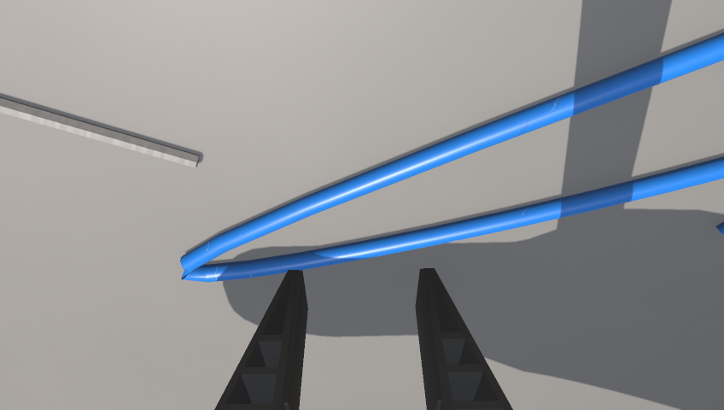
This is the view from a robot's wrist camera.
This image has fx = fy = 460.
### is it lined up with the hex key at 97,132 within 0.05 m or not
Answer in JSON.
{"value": false}

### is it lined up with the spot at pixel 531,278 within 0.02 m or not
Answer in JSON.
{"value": false}

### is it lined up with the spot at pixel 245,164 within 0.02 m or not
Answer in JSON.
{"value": false}

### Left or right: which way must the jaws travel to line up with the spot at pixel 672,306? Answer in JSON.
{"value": "right"}

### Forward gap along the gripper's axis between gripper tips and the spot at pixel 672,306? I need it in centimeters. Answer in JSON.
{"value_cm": 0.6}

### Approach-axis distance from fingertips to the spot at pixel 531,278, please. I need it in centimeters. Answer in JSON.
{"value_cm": 0.6}

